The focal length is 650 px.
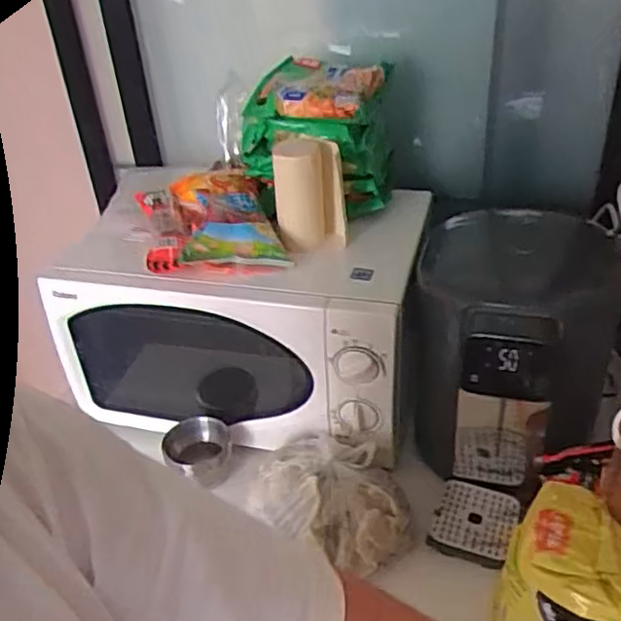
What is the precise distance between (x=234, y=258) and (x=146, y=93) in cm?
53.5

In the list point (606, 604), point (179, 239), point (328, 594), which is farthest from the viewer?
point (179, 239)

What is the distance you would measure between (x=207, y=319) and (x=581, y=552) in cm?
46.7

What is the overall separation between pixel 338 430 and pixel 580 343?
11.83 inches

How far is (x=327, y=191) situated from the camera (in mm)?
809

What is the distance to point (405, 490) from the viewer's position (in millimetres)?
807

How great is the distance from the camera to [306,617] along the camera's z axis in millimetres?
293

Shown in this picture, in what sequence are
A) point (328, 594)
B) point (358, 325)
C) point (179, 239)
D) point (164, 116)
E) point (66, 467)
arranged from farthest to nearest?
point (164, 116), point (179, 239), point (358, 325), point (328, 594), point (66, 467)

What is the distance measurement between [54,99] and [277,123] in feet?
2.121

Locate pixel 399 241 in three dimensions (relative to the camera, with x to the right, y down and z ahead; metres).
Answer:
(0.115, -0.089, 0.849)

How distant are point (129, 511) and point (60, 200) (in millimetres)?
1218

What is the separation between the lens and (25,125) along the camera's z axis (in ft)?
4.302

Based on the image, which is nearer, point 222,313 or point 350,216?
point 222,313

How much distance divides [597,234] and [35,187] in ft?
3.588

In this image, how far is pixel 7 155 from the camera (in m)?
1.351

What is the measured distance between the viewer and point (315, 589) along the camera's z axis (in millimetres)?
307

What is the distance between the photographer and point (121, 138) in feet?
3.968

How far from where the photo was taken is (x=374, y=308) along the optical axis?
0.723 metres

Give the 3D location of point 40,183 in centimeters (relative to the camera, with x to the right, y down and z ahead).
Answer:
(-56.0, -26.3, 135.7)

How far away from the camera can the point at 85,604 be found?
9.31 inches

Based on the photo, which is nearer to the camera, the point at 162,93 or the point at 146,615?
the point at 146,615

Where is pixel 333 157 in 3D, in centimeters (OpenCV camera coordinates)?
(2.7, -18.1, 77.1)

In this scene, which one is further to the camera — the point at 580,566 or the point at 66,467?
the point at 580,566
